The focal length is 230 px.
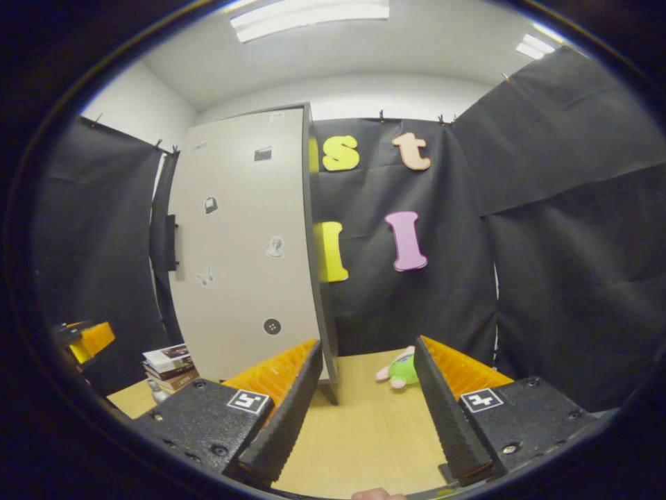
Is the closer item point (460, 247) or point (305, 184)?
point (305, 184)

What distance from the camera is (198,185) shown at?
0.431 meters

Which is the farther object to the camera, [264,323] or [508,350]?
[508,350]

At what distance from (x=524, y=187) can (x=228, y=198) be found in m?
0.939

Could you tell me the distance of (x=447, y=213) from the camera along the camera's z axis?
856 mm

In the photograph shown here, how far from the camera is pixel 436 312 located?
32.47 inches

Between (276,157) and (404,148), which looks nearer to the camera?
(276,157)

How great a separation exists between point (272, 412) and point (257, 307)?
0.369 meters

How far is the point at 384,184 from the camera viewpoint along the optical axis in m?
0.899

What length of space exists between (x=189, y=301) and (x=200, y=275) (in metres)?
0.080

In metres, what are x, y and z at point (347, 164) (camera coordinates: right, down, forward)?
(0.054, -0.434, 0.933)

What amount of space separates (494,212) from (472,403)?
3.120 feet

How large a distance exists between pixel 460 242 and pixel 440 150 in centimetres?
51.9

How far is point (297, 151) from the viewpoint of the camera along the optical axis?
0.461 meters

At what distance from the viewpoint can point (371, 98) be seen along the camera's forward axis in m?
1.117

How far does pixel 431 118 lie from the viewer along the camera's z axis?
986 mm

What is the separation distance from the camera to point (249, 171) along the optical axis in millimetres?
431

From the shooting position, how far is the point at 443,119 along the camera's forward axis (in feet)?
3.192

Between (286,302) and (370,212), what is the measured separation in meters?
0.607

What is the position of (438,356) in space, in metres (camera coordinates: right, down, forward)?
(0.062, 0.075, 0.110)

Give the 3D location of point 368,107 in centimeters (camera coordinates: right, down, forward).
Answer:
(17.4, -95.9, 105.5)
